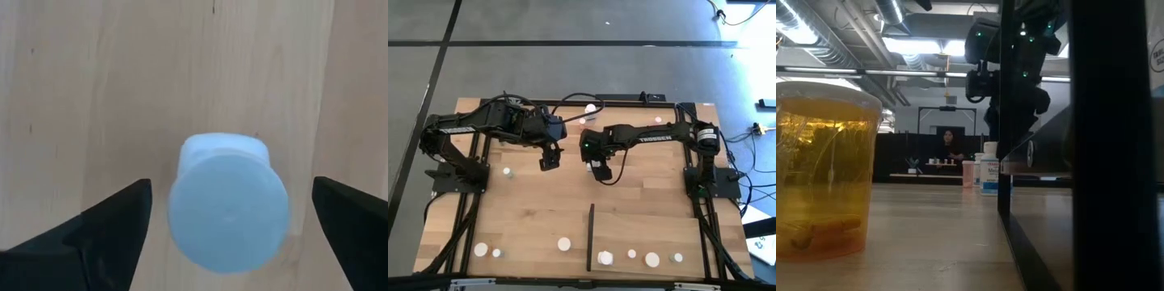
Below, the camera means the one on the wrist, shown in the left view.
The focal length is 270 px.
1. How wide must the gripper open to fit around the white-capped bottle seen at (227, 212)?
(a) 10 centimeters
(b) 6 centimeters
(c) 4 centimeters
c
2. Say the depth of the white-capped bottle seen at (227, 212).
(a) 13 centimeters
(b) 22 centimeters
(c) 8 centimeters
c
